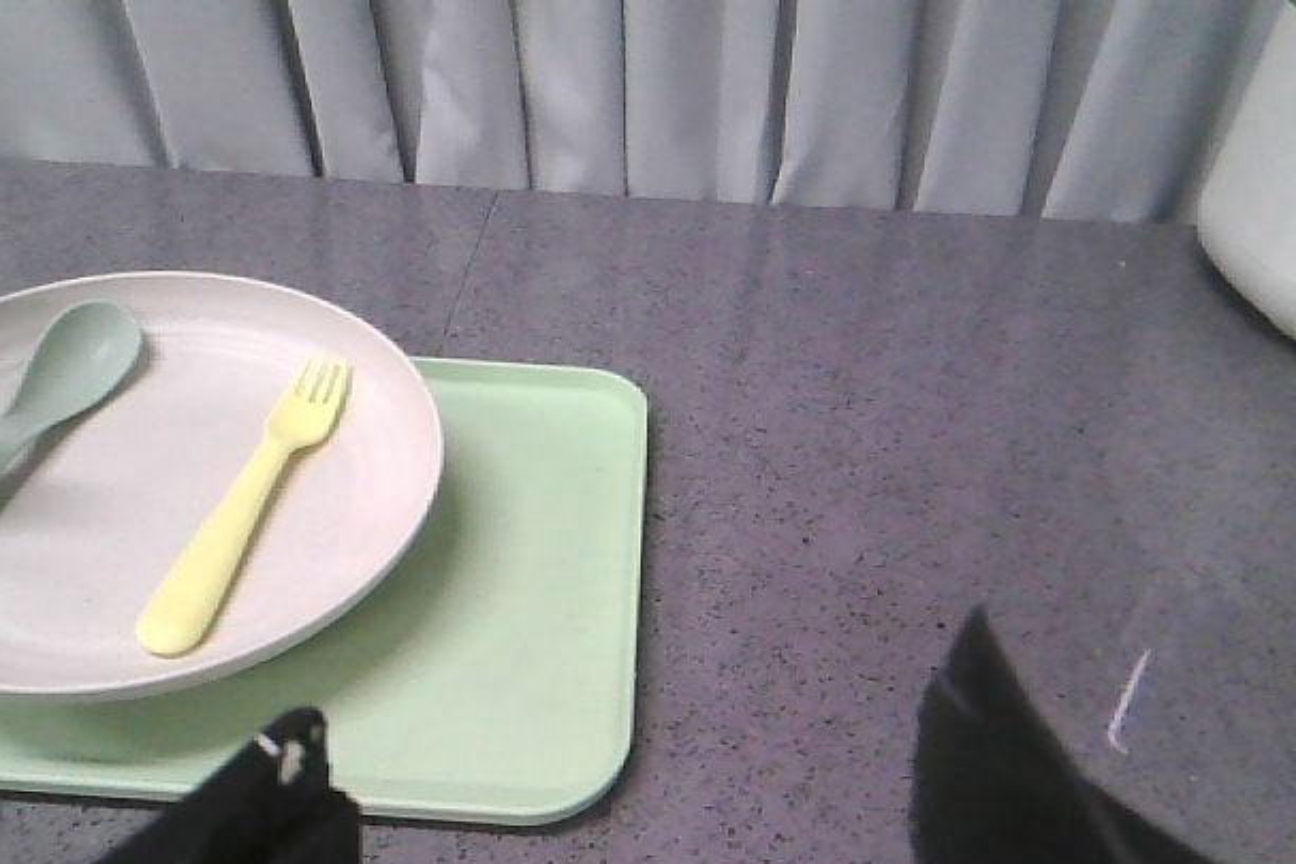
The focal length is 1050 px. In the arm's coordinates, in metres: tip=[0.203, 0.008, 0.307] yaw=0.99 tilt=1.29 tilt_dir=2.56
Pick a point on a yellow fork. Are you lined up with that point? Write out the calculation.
Yellow fork: pixel (182, 606)
Going straight down, the gripper lands: below the picture
Offset right in the picture ≈ -0.164 m
Offset up in the picture ≈ 0.218 m
Picture right, in the arm's axes = (cos(yaw), sin(yaw)) = (cos(0.99), sin(0.99)) = (0.549, 0.836)
Picture up, in the arm's axes = (-sin(yaw), cos(yaw)) = (-0.836, 0.549)
Move = offset right · picture right + offset up · picture up = -0.164 · (0.549, 0.836) + 0.218 · (-0.836, 0.549) = (-0.272, -0.017) m
Target = tip + move = (0.203, 0.008) + (-0.272, -0.017) = (-0.069, -0.009) m
Length of the move = √((-0.272)² + (-0.017)²) = 0.273 m
Lined up (within 0.02 m)? 0.273 ≥ 0.02, so no
